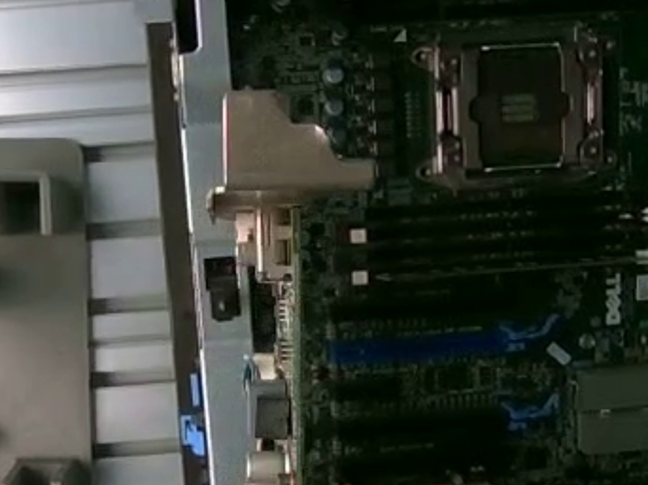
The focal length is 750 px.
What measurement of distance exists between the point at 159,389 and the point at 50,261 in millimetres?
89

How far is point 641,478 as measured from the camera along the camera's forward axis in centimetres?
41.2

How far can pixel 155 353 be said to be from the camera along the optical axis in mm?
387

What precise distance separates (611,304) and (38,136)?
0.309 meters

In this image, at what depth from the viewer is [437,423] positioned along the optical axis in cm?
39.2

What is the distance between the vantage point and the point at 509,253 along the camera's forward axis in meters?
0.394

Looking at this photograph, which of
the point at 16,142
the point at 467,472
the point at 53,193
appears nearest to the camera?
the point at 53,193

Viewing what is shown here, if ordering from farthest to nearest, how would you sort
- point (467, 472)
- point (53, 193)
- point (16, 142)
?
point (467, 472) → point (16, 142) → point (53, 193)

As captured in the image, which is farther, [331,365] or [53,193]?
[331,365]

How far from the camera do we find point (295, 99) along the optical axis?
377 mm

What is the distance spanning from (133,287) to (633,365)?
0.264m

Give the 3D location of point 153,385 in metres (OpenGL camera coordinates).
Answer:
(-0.091, -0.077, -0.387)

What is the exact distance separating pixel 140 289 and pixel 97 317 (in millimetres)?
28

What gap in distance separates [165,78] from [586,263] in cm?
23.0

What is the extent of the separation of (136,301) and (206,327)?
17.2 cm

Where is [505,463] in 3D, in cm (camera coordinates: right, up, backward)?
(9.6, -11.8, -39.9)

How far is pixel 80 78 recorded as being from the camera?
37.9 cm

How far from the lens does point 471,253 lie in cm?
39.1

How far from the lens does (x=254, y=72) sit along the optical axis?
37.4 centimetres

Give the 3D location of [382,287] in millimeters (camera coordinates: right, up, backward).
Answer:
(29, -24, -384)

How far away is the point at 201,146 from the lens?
22.4cm
